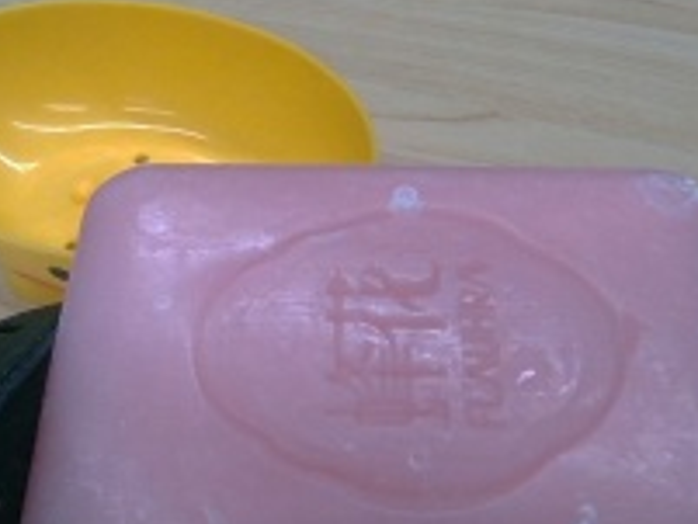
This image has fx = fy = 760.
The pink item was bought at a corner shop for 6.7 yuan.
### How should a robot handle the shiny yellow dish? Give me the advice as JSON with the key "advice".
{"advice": "Grip it gently by the rim and keep it level, since its smooth surface could slip."}

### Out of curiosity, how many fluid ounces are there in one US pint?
16 US fluid ounces

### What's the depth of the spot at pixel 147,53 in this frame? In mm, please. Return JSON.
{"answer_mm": 197}

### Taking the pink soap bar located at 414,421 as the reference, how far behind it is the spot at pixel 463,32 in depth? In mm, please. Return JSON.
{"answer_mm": 193}

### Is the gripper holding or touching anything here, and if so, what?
I can't tell from this view whether the gripper is holding or touching anything.

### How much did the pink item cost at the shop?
It cost 6.7 yuan.

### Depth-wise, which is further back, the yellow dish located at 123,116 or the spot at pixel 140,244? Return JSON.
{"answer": "yellow dish located at 123,116"}

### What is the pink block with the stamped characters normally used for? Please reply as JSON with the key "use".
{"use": "washing the hands and body"}

